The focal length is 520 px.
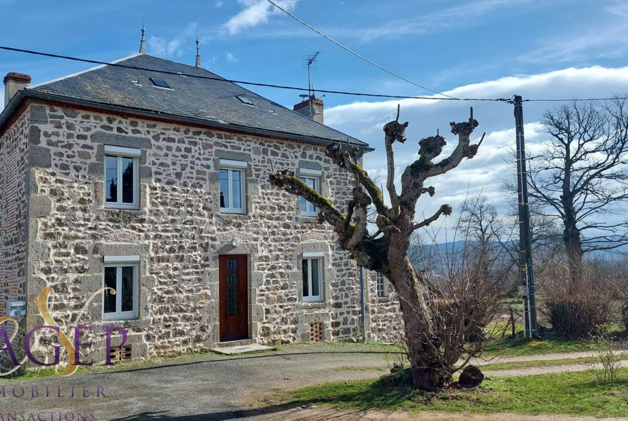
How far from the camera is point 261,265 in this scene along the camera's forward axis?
1256 centimetres

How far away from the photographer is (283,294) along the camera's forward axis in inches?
507

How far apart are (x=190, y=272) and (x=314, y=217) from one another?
3.80 meters

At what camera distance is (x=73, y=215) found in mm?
10195

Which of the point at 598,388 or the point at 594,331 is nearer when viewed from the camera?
the point at 598,388

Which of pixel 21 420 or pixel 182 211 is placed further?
pixel 182 211

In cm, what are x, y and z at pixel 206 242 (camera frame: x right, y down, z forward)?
(-244, 73, 1181)

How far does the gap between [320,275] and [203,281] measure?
341cm

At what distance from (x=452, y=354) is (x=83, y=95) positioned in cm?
853

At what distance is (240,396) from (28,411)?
2639mm

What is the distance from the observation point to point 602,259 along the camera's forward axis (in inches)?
862

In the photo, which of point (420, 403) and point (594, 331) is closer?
point (420, 403)

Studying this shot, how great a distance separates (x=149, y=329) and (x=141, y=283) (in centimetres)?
95

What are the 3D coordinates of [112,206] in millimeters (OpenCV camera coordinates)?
(-4162, -89, 10781)

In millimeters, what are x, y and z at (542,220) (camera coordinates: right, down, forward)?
(14373, 607, 32688)

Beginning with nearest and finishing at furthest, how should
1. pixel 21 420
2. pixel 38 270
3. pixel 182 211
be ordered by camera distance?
pixel 21 420 < pixel 38 270 < pixel 182 211

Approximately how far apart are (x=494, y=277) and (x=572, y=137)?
21733 millimetres

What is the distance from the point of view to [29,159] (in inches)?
388

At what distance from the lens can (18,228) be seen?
34.0ft

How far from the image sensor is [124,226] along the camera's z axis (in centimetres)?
1073

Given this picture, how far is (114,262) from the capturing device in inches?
417

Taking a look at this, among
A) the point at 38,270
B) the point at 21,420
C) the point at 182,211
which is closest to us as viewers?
the point at 21,420

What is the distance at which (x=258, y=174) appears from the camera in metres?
12.9
